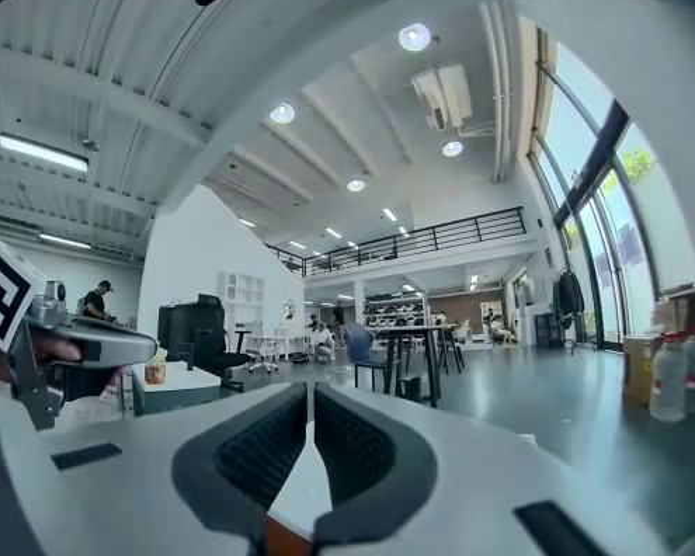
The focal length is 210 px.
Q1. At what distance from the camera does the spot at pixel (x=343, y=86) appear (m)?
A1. Approximately 4.035 m

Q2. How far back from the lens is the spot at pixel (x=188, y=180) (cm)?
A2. Approximately 185.9 cm

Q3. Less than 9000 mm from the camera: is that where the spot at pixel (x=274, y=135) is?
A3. Yes

